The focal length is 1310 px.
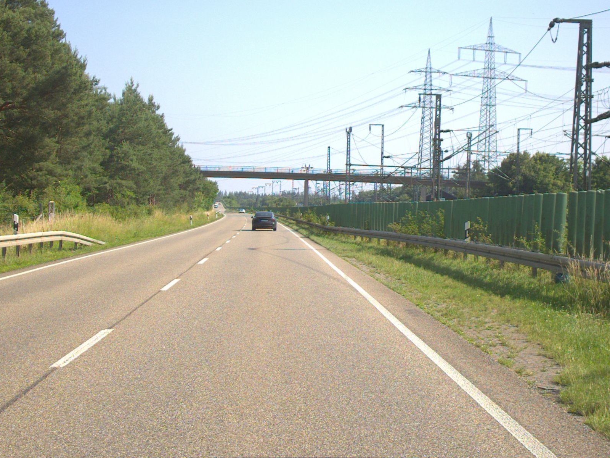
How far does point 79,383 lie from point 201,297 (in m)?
10.9

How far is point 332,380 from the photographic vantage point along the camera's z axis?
1168cm

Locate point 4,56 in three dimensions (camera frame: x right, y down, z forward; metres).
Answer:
(-15.61, -8.88, 67.70)

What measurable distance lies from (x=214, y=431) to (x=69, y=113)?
63453 millimetres

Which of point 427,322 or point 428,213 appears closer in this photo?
point 427,322

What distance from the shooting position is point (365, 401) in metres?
10.4

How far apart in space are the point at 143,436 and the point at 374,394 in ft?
8.58

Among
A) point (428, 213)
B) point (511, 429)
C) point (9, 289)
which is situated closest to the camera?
point (511, 429)

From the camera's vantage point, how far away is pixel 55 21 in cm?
7508

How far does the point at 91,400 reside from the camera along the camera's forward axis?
10.3m

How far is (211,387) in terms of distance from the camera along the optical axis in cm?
1118

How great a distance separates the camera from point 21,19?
69.4 meters

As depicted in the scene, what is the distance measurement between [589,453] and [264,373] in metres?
4.39

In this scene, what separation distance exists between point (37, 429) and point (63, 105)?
65.9 meters

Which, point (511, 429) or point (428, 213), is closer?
point (511, 429)

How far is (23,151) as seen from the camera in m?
75.5

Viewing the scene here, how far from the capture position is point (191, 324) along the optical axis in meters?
17.2

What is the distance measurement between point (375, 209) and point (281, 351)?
4605 cm

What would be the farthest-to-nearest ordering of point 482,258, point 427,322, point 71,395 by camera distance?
point 482,258 > point 427,322 > point 71,395

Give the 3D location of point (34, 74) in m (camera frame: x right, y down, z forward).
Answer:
(-14.11, -7.97, 67.95)

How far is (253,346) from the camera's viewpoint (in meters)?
14.5

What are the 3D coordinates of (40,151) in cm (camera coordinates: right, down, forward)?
(-1527, -444, 7531)

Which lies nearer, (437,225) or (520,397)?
(520,397)
